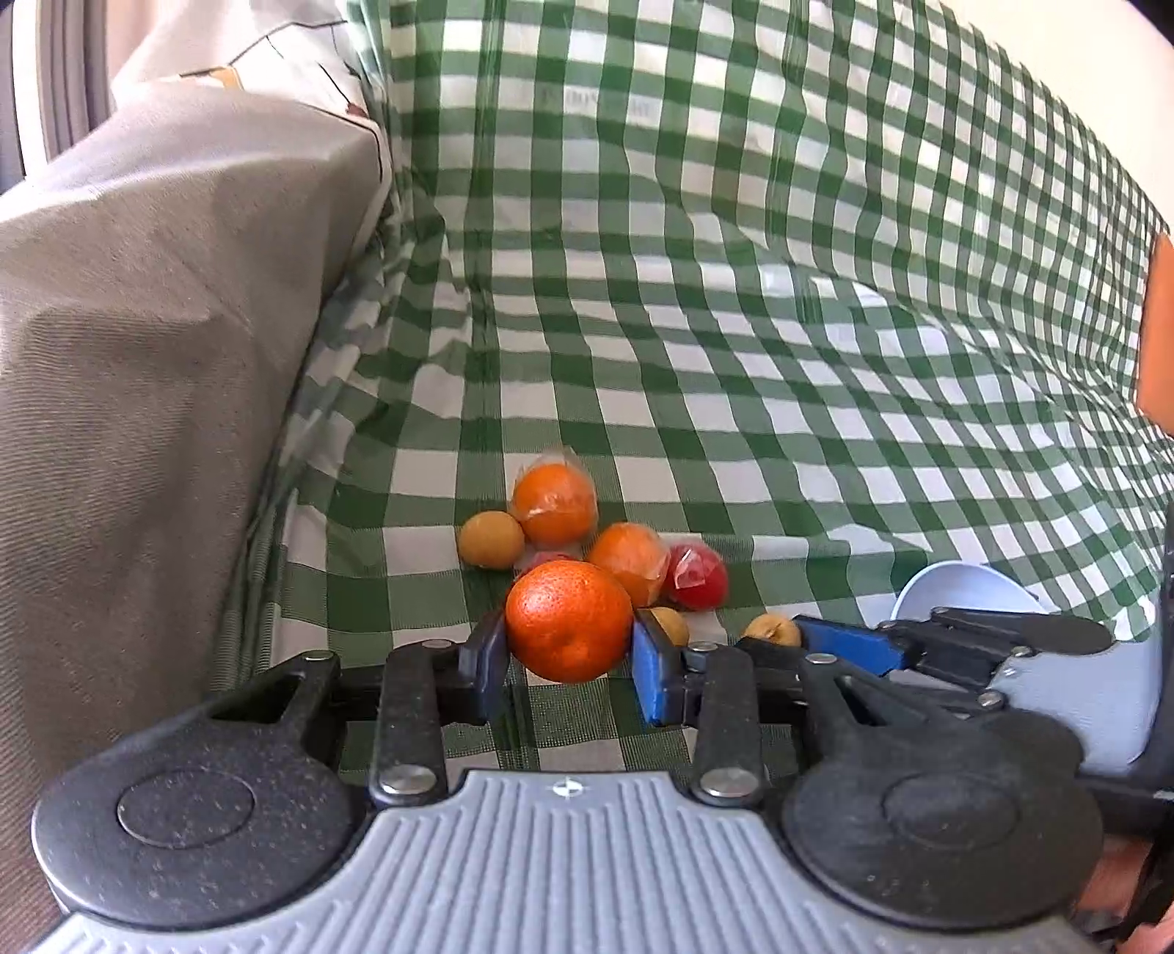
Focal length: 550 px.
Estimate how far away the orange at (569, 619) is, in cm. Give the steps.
Physical span ≈ 3.4 cm
Edge pixels: (569, 560), (569, 682)
Apparent span = 682 − 560 = 122 px
Depth = focal length × physical span ÷ apparent span = 550 × 3.4 ÷ 122 = 15.3 cm
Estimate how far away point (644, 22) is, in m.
0.374
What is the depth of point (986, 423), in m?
0.442
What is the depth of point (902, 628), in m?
0.190
